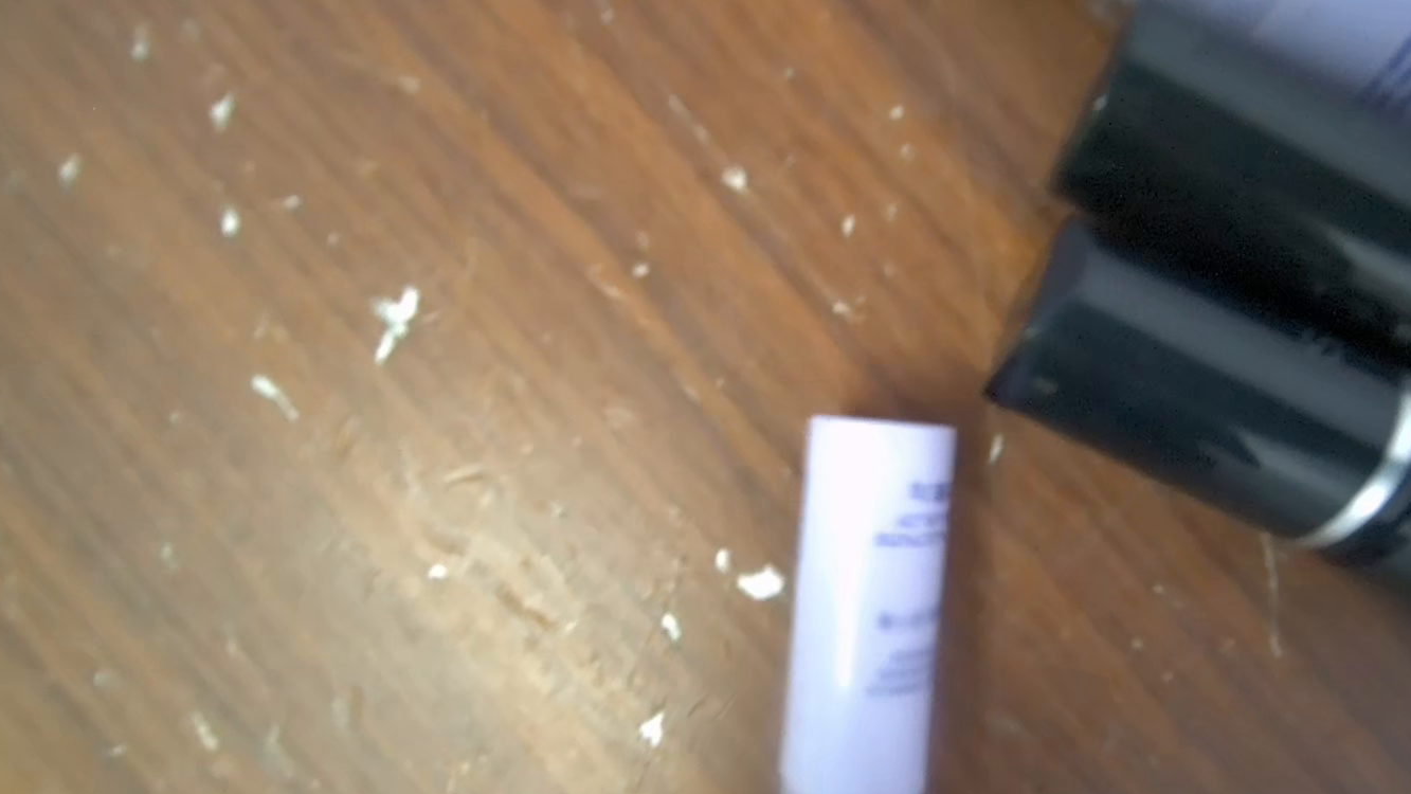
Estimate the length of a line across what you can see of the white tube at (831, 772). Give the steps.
Physical size: about 1.8 cm
Edges: (781, 768), (924, 780)
Size in the image = sqrt((924 - 781)^2 + (780 - 768)^2) = 144 px
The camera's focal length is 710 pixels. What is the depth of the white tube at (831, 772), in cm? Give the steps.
Depth = focal length * physical size / size in the image = 710 * 1.8 / 144 = 8.9 cm
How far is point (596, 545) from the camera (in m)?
0.099
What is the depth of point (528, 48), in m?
0.094
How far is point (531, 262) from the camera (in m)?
0.097
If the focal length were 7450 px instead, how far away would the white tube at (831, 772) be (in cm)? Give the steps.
Depth = focal length * physical size / size in the image = 7450 * 1.8 / 144 = 93.1 cm
